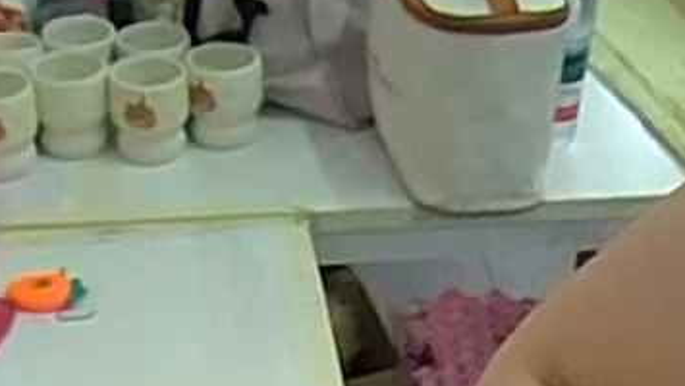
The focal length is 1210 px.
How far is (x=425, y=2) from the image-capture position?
1.02 metres

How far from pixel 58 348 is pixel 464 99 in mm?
416

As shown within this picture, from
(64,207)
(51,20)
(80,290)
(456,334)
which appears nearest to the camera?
(80,290)

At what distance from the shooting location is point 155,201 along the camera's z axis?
117.9 centimetres

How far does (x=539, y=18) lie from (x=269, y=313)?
0.34m

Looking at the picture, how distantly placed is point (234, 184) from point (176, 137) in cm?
7.9

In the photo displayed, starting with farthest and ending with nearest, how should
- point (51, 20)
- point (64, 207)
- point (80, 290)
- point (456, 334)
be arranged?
point (456, 334), point (51, 20), point (64, 207), point (80, 290)

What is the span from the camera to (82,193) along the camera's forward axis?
3.763 feet

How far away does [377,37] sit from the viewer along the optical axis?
1.10 metres

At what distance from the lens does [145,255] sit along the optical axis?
40.76 inches

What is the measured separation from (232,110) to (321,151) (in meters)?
0.12

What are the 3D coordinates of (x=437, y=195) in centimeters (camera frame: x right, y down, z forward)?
(8.7, 0.3, 112.3)

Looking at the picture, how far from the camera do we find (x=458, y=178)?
3.658ft

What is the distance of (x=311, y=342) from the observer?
0.97 metres

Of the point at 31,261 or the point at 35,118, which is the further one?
the point at 35,118

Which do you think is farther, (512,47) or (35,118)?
(35,118)

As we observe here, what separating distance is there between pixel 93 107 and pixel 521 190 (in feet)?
1.33

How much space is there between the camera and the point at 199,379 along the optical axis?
36.13 inches

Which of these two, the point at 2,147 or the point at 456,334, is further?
the point at 456,334

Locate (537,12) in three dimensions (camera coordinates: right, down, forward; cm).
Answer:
(16.4, -15.1, 103.0)

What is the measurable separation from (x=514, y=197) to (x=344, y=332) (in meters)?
0.53

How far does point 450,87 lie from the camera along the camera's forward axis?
3.549 ft

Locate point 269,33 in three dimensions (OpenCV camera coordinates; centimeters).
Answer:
(-7.1, -15.5, 118.5)
